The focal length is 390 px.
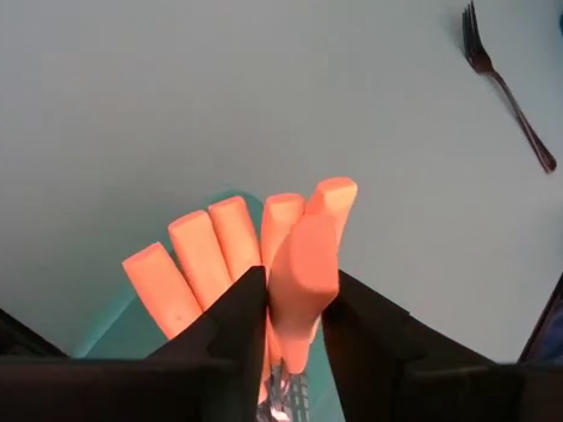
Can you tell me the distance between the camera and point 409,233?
0.339 meters

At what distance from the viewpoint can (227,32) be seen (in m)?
0.254

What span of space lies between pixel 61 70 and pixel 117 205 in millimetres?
81

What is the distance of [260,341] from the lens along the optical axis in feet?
0.253

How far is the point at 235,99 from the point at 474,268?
0.281 meters

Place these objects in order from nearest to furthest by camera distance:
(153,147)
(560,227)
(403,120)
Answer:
(153,147)
(403,120)
(560,227)

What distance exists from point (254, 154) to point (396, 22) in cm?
17.6

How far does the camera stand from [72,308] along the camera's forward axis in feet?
0.686

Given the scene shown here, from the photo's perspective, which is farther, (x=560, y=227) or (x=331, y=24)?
(x=560, y=227)

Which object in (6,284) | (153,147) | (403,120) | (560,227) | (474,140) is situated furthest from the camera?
(560,227)

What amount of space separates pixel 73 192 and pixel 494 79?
1.285 ft

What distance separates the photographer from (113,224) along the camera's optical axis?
220 mm

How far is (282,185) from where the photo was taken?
0.909 ft

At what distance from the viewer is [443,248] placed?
0.360 m

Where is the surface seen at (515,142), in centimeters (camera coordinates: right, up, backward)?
(23.9, 7.0, -41.0)

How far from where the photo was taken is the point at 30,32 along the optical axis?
0.198 meters

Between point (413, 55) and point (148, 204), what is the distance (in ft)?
0.840

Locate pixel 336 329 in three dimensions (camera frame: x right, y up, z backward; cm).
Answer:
(1.2, -2.6, -8.7)

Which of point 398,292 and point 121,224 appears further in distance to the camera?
point 398,292

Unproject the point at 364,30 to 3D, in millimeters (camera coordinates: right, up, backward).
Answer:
(65, 144, -312)

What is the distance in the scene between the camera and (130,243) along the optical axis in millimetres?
225

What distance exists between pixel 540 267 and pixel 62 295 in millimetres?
465

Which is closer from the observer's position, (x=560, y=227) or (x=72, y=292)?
(x=72, y=292)
